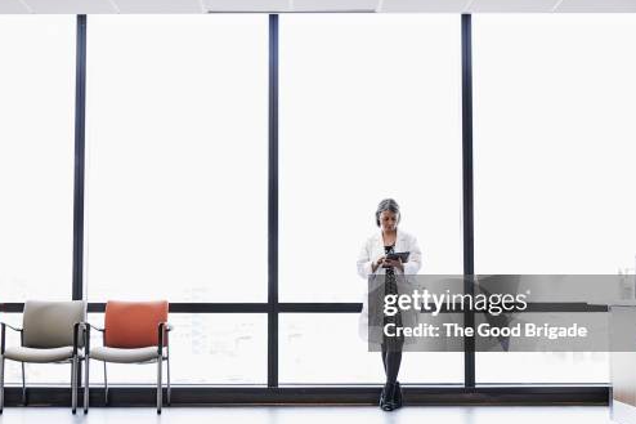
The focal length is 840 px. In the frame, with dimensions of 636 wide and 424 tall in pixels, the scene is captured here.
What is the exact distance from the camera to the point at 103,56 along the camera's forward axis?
22.3 feet

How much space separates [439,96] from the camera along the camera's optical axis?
6.86 metres

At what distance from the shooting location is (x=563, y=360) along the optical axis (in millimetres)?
6755

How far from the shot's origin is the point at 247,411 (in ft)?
20.2

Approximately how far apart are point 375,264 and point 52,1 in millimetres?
2996

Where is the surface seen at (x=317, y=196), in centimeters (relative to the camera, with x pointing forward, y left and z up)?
(678, 1, 12)

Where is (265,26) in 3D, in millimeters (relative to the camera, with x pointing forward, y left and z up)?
(6845, 424, 1507)

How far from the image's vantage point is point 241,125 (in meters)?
6.80

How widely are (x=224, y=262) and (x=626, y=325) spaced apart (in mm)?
3027

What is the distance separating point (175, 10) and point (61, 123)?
1.36 m

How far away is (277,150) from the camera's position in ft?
22.1

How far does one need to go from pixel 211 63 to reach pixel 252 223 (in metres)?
1.35

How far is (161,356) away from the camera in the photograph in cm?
609

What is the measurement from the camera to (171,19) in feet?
22.5

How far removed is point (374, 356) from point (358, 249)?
86cm

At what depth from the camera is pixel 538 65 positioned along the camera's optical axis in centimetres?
693

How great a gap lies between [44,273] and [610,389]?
170 inches

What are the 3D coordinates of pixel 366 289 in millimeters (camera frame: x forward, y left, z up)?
(6350, -365, -584)
